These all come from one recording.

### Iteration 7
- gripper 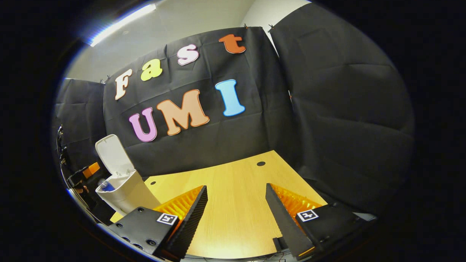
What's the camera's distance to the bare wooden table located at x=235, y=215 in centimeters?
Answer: About 34.1 cm from the camera.

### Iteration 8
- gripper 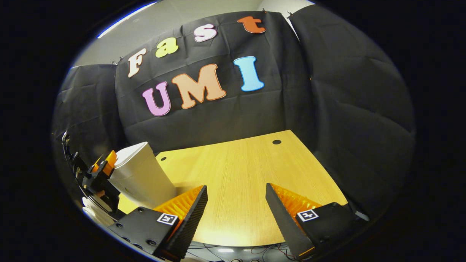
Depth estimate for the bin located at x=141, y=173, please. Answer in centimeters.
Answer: Depth: 28.6 cm.
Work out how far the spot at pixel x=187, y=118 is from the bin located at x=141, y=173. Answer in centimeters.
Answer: Best guess: 69.0 cm.
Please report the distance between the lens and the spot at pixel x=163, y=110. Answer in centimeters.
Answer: Depth: 91.6 cm.
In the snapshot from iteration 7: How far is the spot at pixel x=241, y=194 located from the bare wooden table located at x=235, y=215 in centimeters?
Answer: 12.2 cm or so.
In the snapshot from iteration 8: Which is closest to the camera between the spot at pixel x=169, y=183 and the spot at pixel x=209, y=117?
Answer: The spot at pixel x=169, y=183 sits closer.
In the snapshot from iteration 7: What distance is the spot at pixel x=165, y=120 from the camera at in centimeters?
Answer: It's roughly 87.3 cm from the lens.
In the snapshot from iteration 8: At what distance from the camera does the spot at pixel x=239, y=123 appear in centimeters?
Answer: It's about 89.7 cm away.
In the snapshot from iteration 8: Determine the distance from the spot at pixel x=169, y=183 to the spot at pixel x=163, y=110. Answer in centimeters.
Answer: Around 73.9 cm.
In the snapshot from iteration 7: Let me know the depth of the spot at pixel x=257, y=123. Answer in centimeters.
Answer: I'd estimate 88.4 cm.
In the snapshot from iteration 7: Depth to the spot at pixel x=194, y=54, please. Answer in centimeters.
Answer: The camera is 86.7 cm from the spot at pixel x=194, y=54.
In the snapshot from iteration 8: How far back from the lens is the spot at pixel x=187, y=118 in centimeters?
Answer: It's roughly 92.3 cm from the lens.
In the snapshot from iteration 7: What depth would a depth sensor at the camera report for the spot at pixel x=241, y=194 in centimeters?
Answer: Around 45.5 cm.
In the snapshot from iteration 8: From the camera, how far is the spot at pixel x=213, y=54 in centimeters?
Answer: About 76.3 cm.
